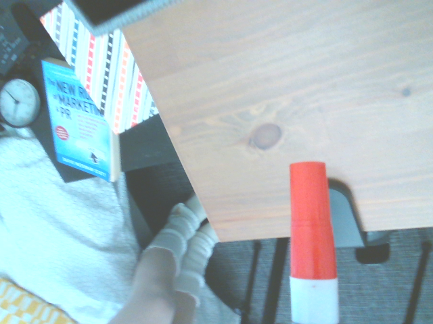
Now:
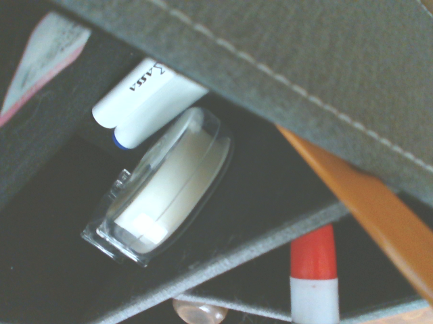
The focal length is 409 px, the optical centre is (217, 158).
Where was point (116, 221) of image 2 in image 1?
out of view
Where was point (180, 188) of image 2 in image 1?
out of view
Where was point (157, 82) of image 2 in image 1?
out of view
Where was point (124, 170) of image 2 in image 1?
out of view
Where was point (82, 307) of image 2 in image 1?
out of view
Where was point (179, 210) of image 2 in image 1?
out of view
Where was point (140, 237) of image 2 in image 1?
out of view
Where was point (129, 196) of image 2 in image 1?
out of view
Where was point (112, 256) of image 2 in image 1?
out of view
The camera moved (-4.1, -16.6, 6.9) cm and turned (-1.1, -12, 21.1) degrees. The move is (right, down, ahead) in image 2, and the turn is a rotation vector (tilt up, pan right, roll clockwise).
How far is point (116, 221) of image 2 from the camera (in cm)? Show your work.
In image 1: out of view, so can't triangulate
Depth by eye ≈ 16.3 cm
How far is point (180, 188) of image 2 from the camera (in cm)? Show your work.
In image 1: out of view, so can't triangulate
Depth by eye ≈ 15.6 cm
